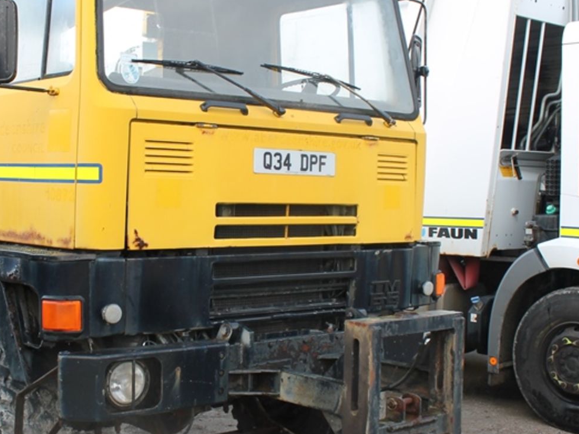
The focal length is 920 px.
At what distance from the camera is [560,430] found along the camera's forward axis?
6.19 meters

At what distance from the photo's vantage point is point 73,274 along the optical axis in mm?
3258

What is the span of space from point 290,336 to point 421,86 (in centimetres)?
295

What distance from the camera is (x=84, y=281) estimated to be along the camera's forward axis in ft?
10.7

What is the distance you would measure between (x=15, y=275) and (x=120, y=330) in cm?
47

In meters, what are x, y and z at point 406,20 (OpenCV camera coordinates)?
(0.88, -1.50, 7.23)

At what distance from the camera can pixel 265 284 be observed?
3.83 meters

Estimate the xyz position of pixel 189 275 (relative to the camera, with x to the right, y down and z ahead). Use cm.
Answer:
(-38, 23, 352)

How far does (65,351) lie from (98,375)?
0.24 meters

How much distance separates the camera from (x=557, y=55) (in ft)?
22.7

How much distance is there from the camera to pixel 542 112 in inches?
271

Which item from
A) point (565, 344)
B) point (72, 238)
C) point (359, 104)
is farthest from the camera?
point (565, 344)

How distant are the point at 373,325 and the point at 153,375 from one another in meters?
0.82

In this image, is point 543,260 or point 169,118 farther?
point 543,260

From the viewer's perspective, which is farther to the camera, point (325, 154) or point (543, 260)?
point (543, 260)

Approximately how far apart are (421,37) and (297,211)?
1.42 metres

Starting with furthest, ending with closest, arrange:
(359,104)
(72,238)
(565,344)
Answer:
(565,344)
(359,104)
(72,238)

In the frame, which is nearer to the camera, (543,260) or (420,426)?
(420,426)

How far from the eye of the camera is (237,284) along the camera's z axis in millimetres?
3720

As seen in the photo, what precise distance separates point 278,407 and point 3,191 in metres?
1.74

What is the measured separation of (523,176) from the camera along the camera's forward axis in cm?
685

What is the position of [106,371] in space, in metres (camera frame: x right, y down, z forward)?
(-0.65, 0.55, 3.25)

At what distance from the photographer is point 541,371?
6284 millimetres
